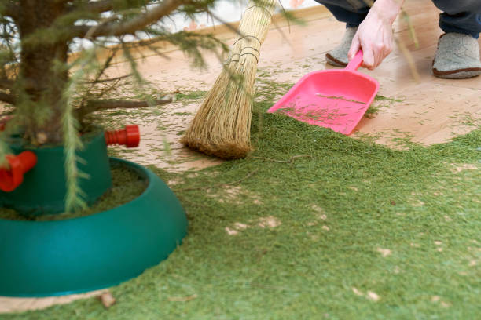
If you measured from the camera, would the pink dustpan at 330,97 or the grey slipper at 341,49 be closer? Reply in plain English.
Of the grey slipper at 341,49 and the pink dustpan at 330,97, the one nearer the lens is the pink dustpan.
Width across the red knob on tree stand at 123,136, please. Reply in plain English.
To fit around the red knob on tree stand at 123,136, the fingers should spread 0.03 m.
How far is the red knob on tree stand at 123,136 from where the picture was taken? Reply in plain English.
From the lens, the red knob on tree stand at 123,136 is about 1.06 m away.
